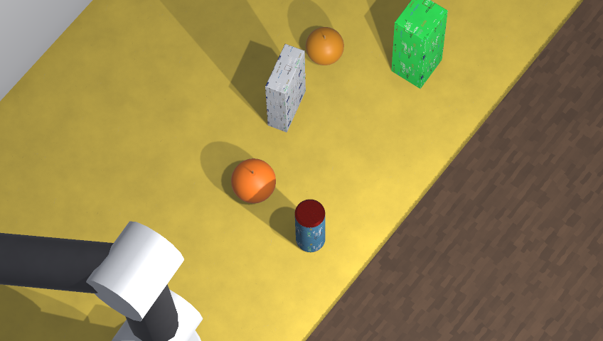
<question>Estimate the distance from the camera to the can seen at (310, 225). Roughly is fine.</question>
<answer>Its depth is about 3.5 m.</answer>
<question>what depth is the box seen at (286, 87) at
Roughly is fine.</question>
<answer>Its depth is about 3.6 m.</answer>
<question>Give me the range from the camera to point (480, 234). Roughly is fine.</question>
<answer>About 4.3 m from the camera.</answer>
<question>I'd like the distance from the camera to point (297, 81). Roughly is fine.</question>
<answer>About 3.7 m.</answer>
<question>Which object lies further away from the lens, point (110, 255) or point (241, 192)?</question>
<answer>The farther one is point (241, 192).</answer>
